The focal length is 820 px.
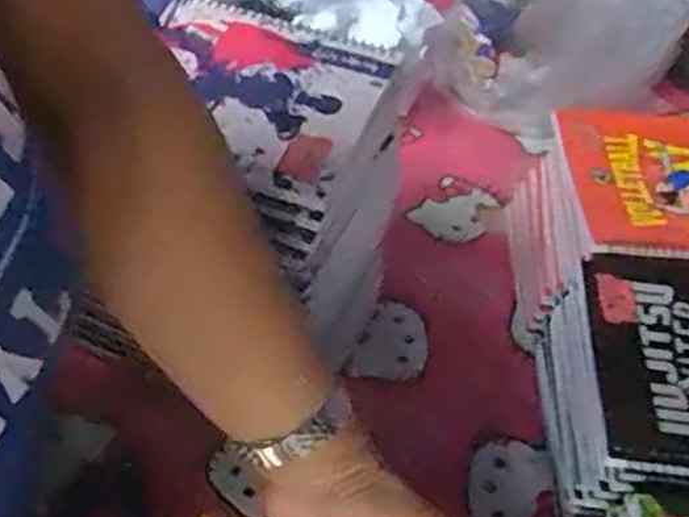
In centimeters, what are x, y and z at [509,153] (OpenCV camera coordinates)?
(15.5, -10.0, 78.8)

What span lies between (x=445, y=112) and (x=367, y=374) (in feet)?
0.996

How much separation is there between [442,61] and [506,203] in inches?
6.51

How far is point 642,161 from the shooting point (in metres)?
0.636

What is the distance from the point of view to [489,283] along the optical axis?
706 millimetres

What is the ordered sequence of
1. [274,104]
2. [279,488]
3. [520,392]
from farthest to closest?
[520,392], [274,104], [279,488]

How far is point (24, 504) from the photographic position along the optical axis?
54.6cm

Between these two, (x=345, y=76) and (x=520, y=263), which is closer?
(x=345, y=76)

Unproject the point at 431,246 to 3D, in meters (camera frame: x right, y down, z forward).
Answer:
(0.075, -0.011, 0.724)

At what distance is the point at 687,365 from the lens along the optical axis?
1.677ft

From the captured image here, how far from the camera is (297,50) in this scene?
0.511m

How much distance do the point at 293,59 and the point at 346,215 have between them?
101 mm

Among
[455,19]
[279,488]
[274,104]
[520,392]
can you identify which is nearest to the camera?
[279,488]

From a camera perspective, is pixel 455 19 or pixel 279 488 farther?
pixel 455 19

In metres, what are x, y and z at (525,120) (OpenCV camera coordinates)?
(0.169, -0.130, 0.784)

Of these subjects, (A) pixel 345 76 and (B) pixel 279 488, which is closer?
(B) pixel 279 488

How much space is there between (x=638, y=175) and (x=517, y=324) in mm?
146

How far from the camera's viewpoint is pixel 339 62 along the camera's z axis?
50.7 centimetres

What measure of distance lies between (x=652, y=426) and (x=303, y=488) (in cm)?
20.9

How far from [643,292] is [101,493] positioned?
387 mm

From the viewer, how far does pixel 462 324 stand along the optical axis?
68.2 cm

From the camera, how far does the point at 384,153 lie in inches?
20.71

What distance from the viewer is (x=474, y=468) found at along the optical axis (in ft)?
1.925
